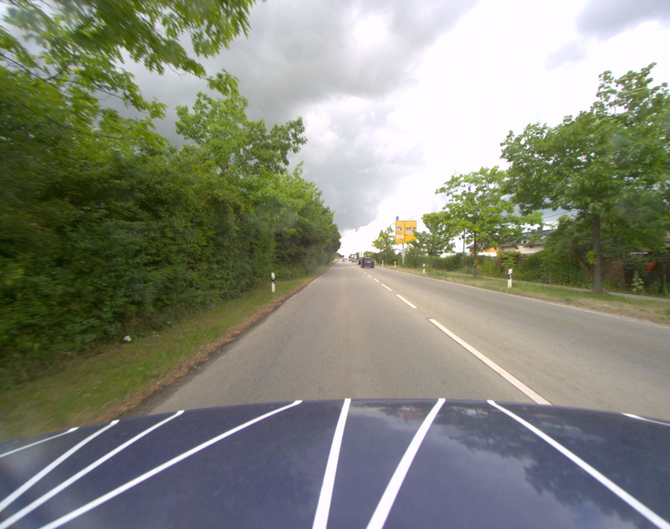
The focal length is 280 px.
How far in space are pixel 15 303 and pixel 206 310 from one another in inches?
197

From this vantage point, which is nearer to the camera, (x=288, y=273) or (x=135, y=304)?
(x=135, y=304)

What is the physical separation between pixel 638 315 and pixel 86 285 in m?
12.6

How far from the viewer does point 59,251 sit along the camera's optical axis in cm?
452

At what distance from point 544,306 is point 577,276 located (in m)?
10.3

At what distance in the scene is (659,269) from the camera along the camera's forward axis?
40.9ft

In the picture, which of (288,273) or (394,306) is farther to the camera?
(288,273)

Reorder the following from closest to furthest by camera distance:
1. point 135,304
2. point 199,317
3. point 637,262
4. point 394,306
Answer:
1. point 135,304
2. point 199,317
3. point 394,306
4. point 637,262

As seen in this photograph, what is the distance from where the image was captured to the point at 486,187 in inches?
750

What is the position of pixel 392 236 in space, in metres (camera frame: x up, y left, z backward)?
(5.26, -10.82, -51.28)

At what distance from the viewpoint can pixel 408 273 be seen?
27.1 metres

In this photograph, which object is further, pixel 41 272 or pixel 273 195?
pixel 273 195

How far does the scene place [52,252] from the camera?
15.3ft

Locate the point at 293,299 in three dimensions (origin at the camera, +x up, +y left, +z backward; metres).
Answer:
(-1.43, 1.68, -11.61)

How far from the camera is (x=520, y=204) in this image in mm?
10470

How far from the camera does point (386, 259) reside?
168 ft

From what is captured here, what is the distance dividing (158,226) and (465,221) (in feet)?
54.5

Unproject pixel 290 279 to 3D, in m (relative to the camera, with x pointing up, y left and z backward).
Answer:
(-1.03, 3.04, -19.77)

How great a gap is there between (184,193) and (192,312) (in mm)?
3289

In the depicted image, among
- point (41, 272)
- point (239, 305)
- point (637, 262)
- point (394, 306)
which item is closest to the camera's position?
point (41, 272)

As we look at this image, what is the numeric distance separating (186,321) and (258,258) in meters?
5.52

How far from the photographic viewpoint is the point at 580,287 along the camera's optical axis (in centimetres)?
1606

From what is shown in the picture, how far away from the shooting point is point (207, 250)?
28.6 feet
